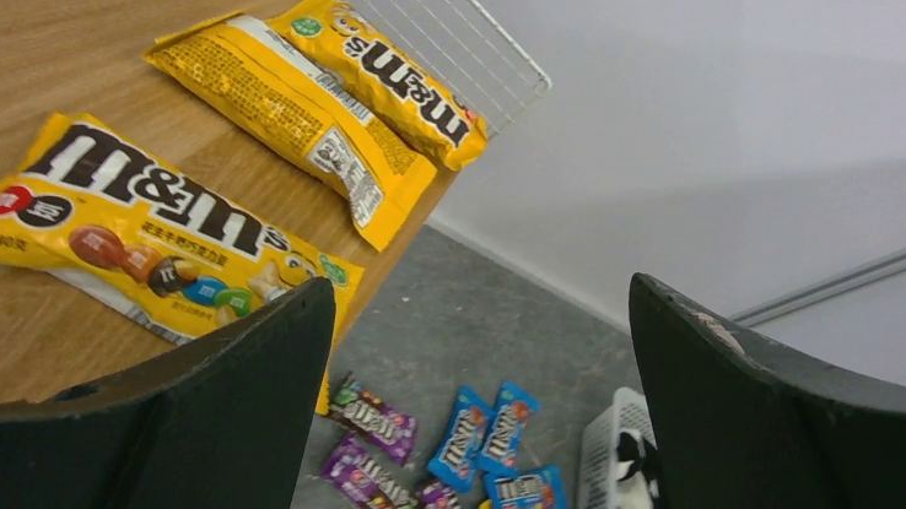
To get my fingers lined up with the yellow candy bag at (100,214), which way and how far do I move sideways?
11.7 centimetres to the left
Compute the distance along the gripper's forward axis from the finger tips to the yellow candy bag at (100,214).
2.4 centimetres
